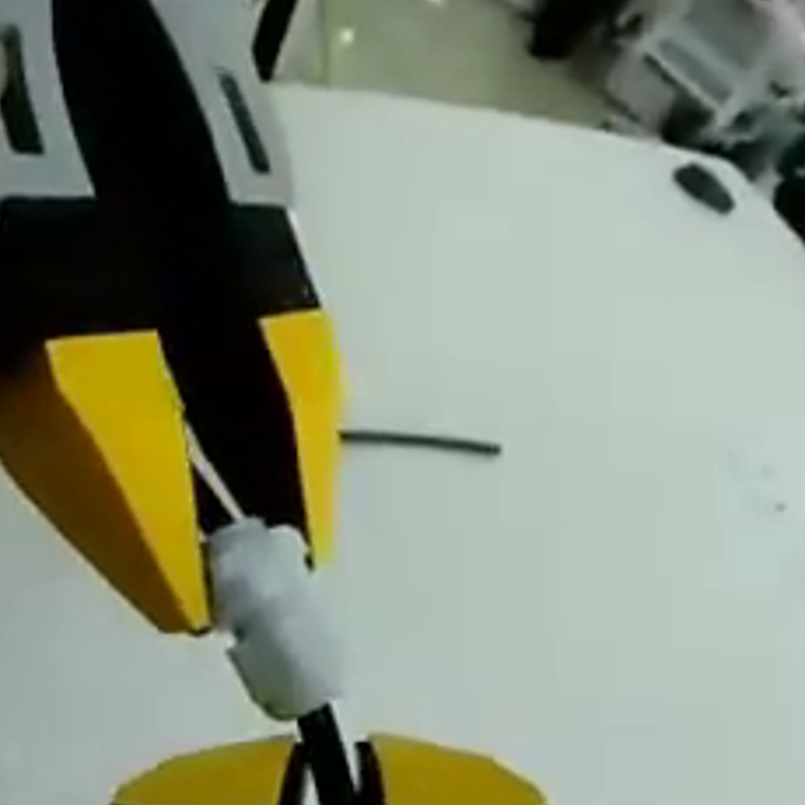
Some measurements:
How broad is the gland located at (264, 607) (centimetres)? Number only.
1.7
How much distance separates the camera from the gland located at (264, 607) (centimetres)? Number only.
11.0
